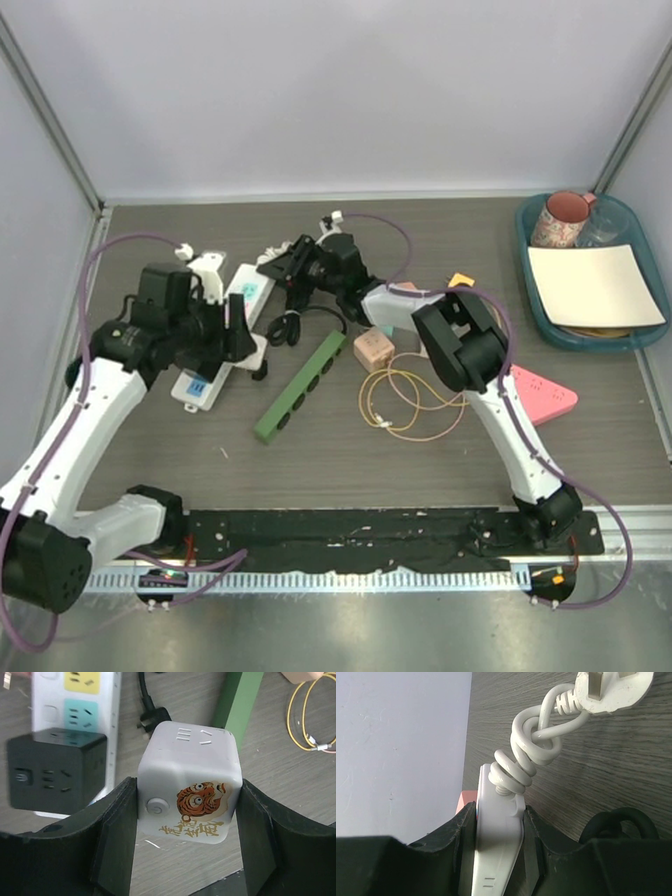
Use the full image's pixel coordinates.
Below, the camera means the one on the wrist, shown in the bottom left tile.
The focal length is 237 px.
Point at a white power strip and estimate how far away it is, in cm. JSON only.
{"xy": [48, 697], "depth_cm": 21.8}
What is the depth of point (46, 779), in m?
0.174
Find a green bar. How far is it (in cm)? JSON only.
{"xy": [244, 679], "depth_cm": 27.9}
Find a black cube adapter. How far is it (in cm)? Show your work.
Position in the image: (58, 766)
Edge pixels: (8, 768), (104, 773)
Size in pixels = √((104 - 8)² + (773 - 768)²) = 96 px
Real size ≈ 7.5 cm
Distance = focal length × real size / size in pixels = 237 × 7.5 / 96 = 18.5 cm
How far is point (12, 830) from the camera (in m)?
0.276
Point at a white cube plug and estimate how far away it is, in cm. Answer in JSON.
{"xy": [189, 781], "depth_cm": 12.1}
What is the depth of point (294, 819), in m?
0.081
